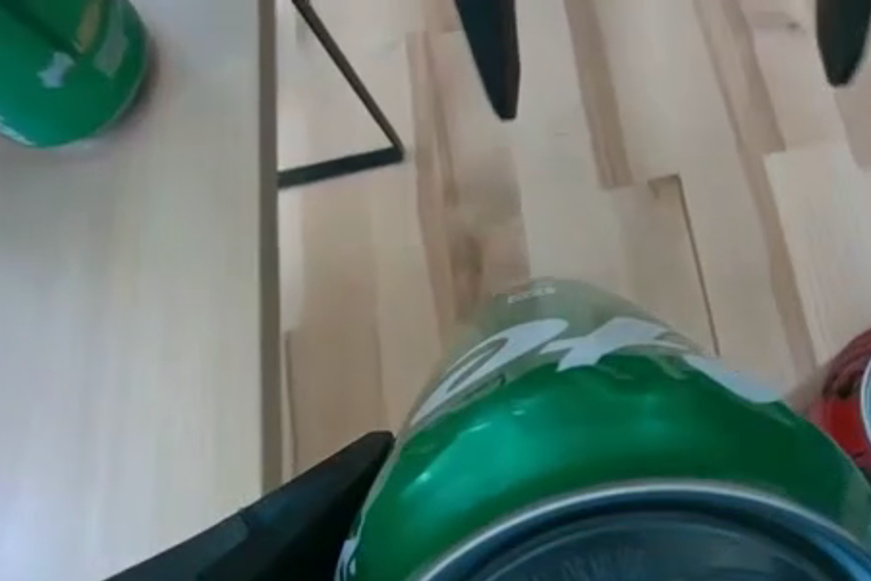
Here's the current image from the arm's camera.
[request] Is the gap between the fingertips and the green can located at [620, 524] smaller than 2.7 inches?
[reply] Yes.
